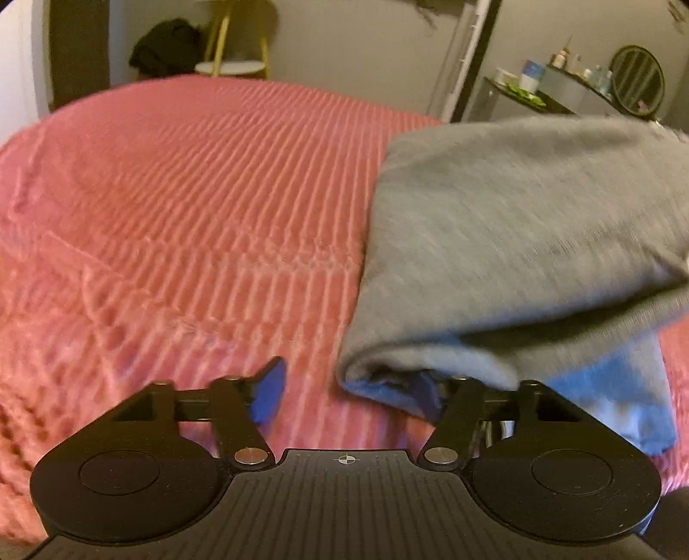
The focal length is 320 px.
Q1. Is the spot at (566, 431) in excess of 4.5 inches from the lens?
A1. no

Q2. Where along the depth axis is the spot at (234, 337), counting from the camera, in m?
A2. Approximately 0.167 meters.

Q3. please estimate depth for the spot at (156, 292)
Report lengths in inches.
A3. The camera is 6.8 inches from the spot at (156, 292).

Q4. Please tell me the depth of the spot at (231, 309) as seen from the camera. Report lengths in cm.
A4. Roughly 17.9 centimeters.

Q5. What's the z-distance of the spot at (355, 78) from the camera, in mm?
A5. Its depth is about 1548 millimeters.

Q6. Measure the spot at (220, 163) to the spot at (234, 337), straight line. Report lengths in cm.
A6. 19.6 centimeters or so.

